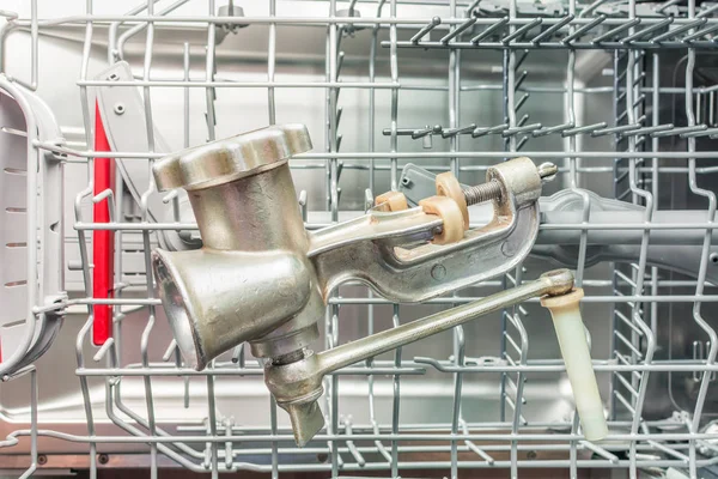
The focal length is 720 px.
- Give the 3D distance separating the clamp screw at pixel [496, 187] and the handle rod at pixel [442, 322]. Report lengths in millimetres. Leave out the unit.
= 84
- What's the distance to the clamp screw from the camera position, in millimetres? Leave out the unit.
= 415
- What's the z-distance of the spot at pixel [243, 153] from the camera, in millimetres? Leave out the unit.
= 362
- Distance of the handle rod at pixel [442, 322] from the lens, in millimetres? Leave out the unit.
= 408
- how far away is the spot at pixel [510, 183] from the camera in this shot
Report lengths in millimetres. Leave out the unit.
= 412
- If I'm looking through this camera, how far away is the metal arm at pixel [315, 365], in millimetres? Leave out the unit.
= 398
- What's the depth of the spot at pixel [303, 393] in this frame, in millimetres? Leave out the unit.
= 396
